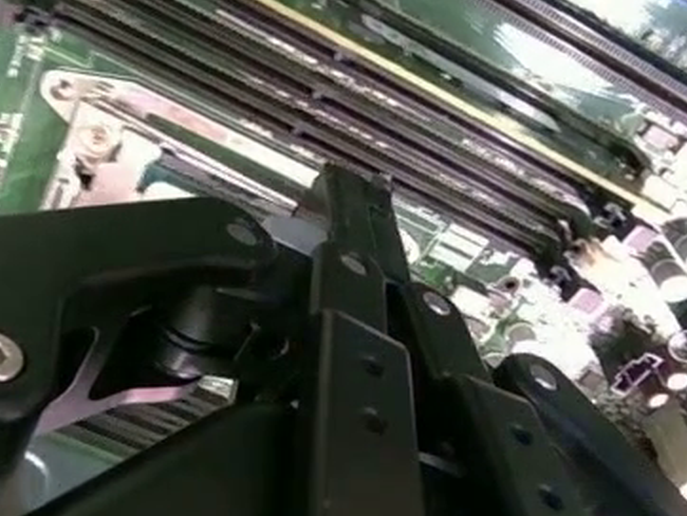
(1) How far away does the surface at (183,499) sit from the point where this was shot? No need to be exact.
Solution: 7 cm
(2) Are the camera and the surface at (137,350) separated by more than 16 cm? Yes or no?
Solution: No
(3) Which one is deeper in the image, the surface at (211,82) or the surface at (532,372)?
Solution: The surface at (211,82)
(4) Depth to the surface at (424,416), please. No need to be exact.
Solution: 10 cm
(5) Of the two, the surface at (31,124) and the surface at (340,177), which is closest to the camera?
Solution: The surface at (340,177)
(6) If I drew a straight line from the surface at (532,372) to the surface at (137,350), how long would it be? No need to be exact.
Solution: 6 cm
